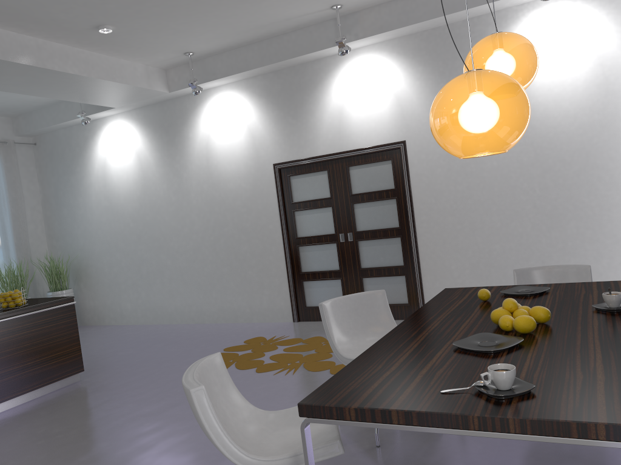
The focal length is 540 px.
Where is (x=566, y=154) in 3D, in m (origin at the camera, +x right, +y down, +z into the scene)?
(2.54, -0.77, 5.34)

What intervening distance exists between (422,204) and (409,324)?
3.56 m

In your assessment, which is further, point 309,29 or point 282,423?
point 309,29

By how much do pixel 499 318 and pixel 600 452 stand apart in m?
1.04

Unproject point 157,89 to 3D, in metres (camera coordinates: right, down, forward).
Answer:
(-1.99, -1.85, 6.97)

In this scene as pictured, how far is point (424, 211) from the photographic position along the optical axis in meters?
6.05

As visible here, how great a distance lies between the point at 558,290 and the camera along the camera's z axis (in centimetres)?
302

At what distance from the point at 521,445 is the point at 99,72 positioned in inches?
223

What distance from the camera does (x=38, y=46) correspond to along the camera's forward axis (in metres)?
5.49

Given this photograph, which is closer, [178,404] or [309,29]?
[178,404]

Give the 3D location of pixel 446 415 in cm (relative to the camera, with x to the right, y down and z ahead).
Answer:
(39, 52, 153)

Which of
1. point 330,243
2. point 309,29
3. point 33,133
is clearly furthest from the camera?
point 33,133

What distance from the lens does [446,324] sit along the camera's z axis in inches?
101

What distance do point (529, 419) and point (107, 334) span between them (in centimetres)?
730

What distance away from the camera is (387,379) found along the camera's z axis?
1881mm

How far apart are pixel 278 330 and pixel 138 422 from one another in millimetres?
2726

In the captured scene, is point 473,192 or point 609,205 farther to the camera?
point 473,192

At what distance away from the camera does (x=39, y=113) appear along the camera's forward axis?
8381 millimetres

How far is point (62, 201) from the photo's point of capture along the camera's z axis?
877 cm

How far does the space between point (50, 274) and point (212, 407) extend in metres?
7.40

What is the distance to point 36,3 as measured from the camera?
470cm

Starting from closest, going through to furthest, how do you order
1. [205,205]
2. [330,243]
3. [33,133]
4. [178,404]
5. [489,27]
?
[178,404] < [489,27] < [330,243] < [205,205] < [33,133]

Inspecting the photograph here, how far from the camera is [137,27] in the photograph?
5.54 m
